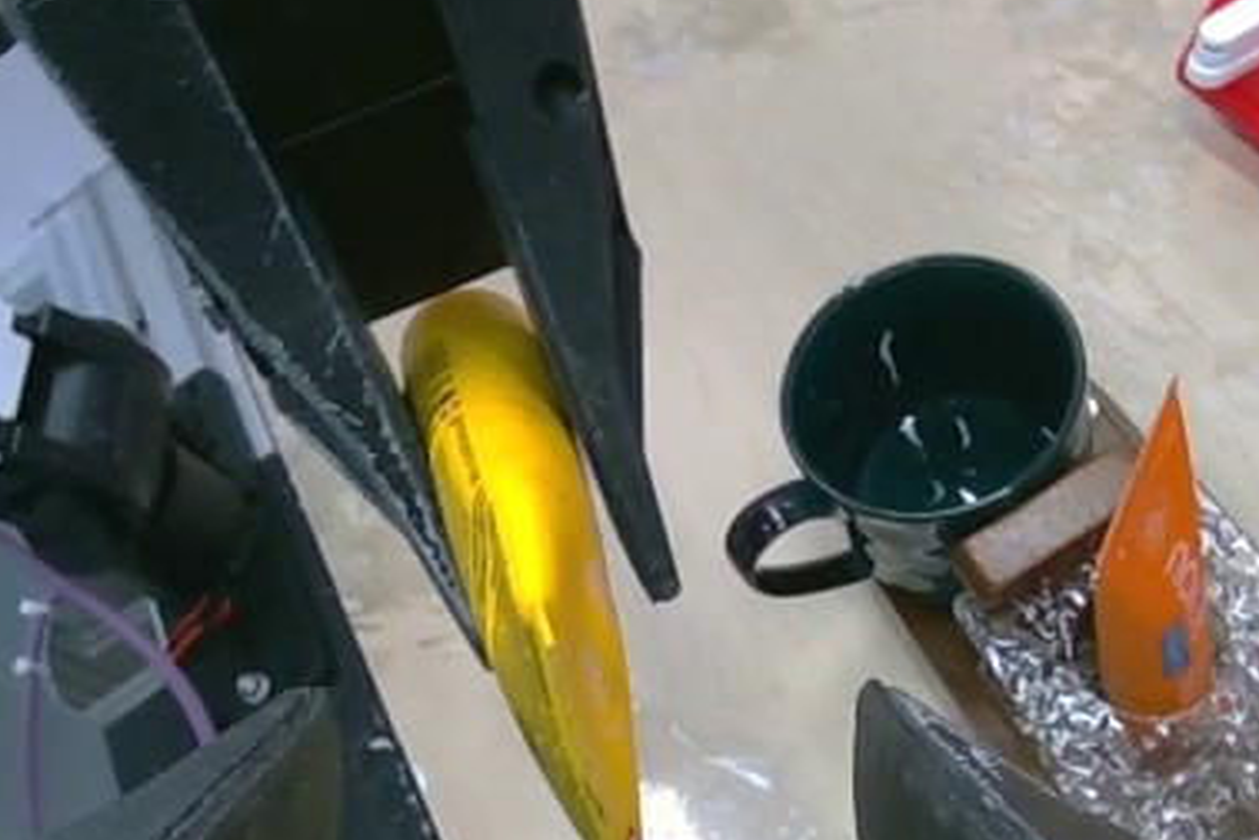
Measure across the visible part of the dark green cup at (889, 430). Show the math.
True size ≈ 8.5 cm
Endpoints: (784, 393), (1048, 486)
Size in pixels = √((1048 − 784)² + (486 − 393)²) = 280 px
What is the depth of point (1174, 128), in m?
0.509
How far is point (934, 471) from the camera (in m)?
0.459
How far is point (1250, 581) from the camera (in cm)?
34.3
